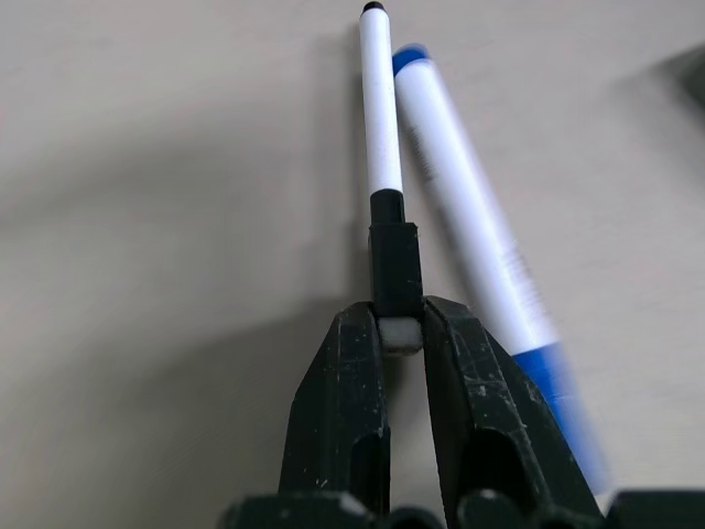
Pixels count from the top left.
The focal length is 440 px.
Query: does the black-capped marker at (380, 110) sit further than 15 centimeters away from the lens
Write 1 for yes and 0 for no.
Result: 0
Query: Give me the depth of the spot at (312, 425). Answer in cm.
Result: approximately 6.5 centimeters
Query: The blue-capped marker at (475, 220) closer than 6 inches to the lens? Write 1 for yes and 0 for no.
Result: 1
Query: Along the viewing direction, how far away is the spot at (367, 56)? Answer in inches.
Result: approximately 4.8 inches
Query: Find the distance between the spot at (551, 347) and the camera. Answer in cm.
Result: approximately 10.4 centimeters
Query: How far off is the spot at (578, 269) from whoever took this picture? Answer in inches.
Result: approximately 4.4 inches
